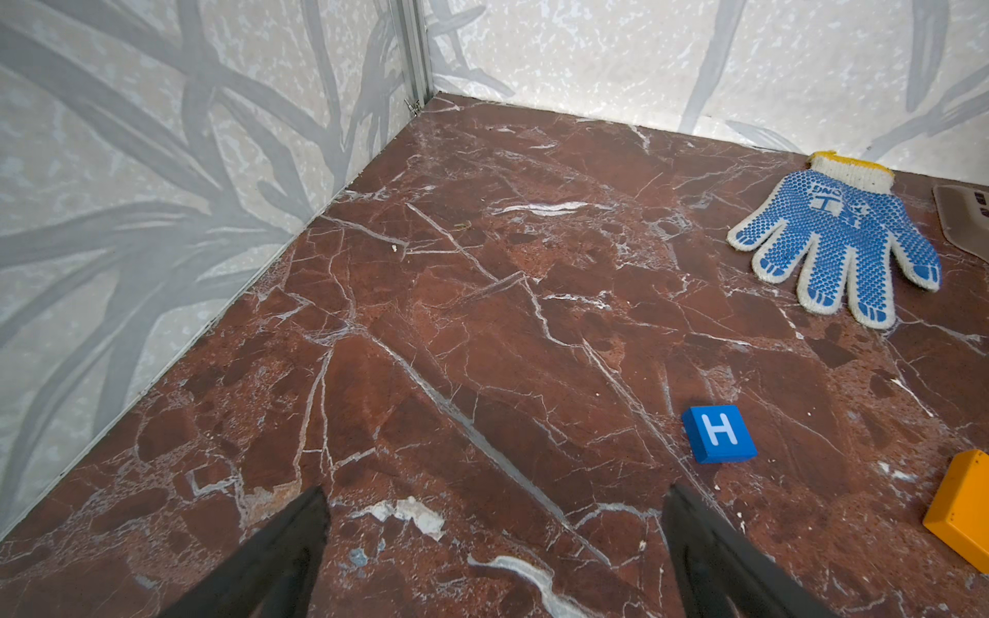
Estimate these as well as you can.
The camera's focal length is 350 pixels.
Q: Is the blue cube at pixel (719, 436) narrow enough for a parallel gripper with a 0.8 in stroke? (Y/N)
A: N
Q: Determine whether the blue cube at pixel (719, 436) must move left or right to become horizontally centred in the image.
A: left
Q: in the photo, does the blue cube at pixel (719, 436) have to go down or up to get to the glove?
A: up
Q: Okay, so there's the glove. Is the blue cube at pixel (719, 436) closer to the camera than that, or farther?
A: closer
